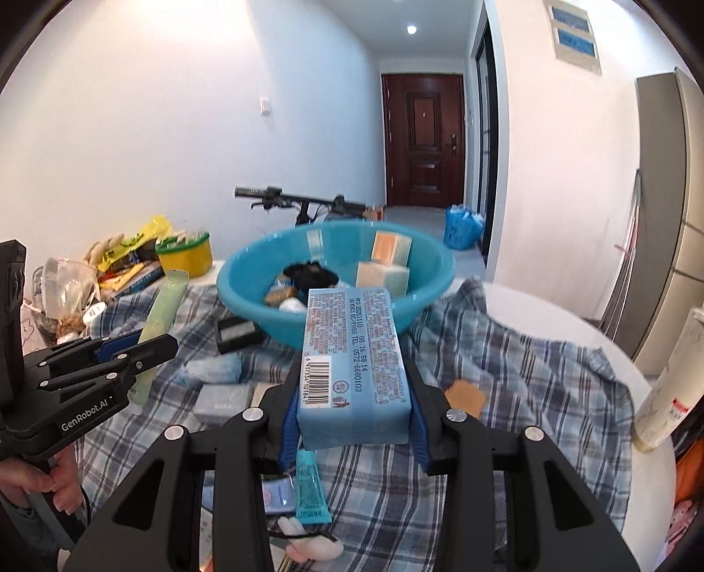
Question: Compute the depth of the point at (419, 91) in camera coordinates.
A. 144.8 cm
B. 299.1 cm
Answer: B

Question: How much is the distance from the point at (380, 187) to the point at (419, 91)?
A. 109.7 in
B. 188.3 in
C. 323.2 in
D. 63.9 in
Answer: D

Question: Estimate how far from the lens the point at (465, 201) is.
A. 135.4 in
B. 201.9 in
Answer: A

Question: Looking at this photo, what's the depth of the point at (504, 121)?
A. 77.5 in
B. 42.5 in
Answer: B

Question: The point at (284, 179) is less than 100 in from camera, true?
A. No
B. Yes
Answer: B

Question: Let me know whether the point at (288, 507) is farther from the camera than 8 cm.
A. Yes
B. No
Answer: A

